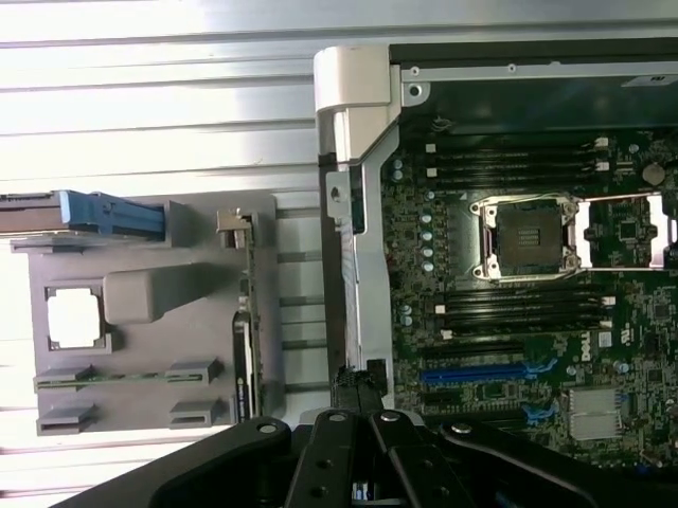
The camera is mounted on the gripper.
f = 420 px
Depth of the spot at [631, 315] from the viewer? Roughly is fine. 370 millimetres.
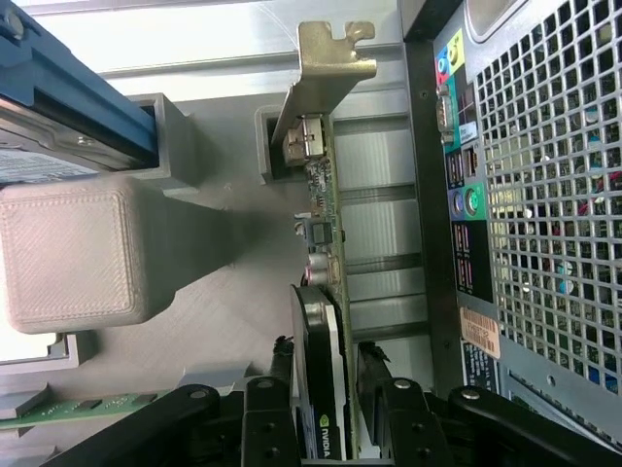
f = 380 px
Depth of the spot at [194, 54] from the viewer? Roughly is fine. 214 millimetres.
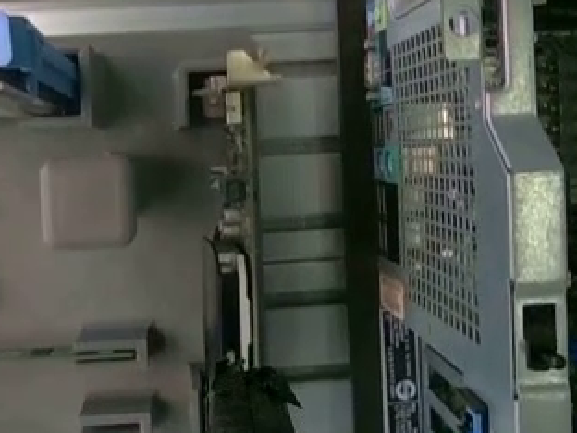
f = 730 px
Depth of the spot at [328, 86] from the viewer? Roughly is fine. 379 millimetres.
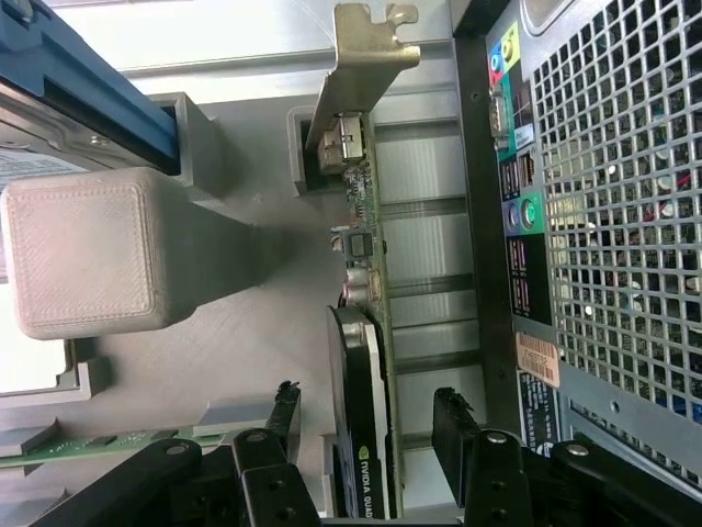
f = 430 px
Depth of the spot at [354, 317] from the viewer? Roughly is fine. 148 millimetres.
